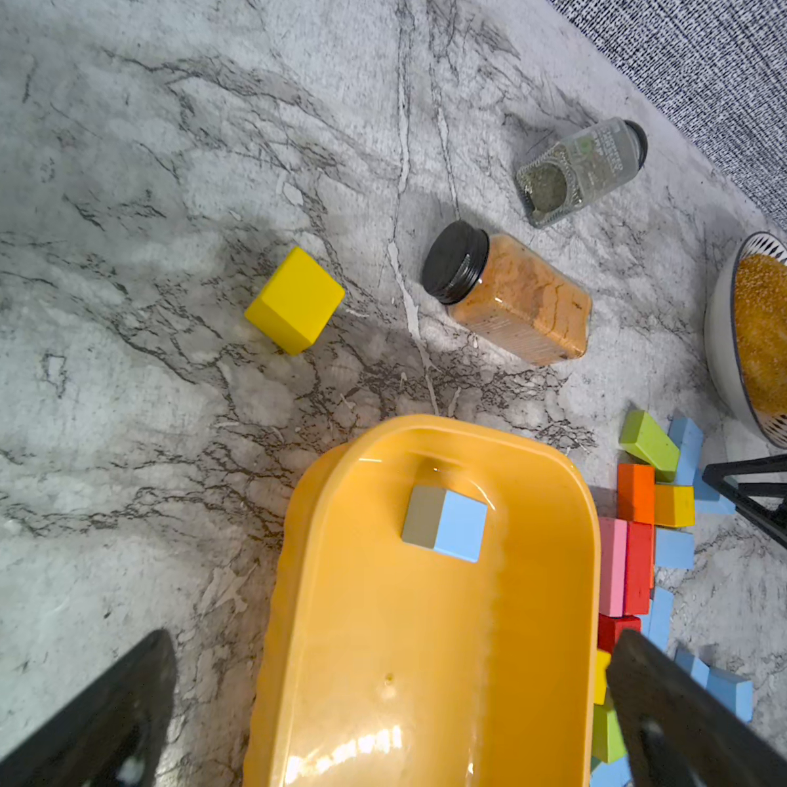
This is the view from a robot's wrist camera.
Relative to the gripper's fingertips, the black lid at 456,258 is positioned four centimetres to the right, five centimetres up and seventeen centimetres forward.
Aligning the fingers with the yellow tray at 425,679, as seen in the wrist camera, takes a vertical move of fifteen centimetres down.
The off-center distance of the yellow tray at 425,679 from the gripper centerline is two centimetres to the right.
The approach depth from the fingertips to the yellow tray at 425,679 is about nine centimetres.
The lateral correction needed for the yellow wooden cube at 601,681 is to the right.
